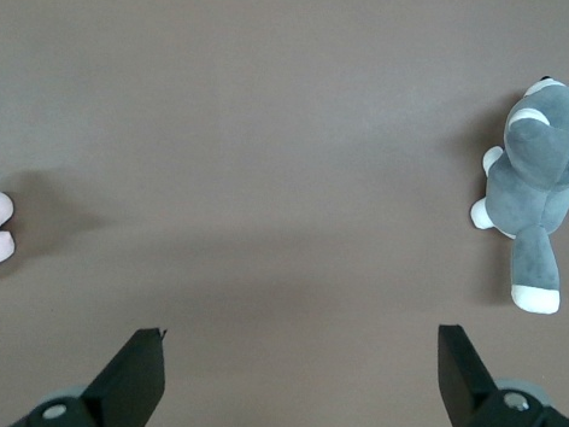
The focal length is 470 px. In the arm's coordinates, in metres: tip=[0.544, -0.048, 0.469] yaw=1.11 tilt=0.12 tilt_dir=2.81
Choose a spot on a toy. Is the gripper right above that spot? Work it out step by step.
Toy: pixel (561, 135)
Going straight down, the gripper lands at: (327, 210)
Offset right in the image: about 0.252 m
Offset up in the image: about 0.088 m
Image right, in the arm's axes = (cos(yaw), sin(yaw)) = (cos(1.11), sin(1.11)) = (0.445, 0.896)
Image up, in the arm's axes = (-sin(yaw), cos(yaw)) = (-0.896, 0.445)
Move = offset right * image right + offset up * image up = 0.252 * (0.445, 0.896) + 0.088 * (-0.896, 0.445) = (0.033, 0.265) m
Target = tip + move = (0.544, -0.048) + (0.033, 0.265) = (0.577, 0.217) m
Distance to move = sqrt(0.033^2 + 0.265^2) = 0.267 m
Lined up (within 0.02 m)? 0.267 >= 0.02, so no
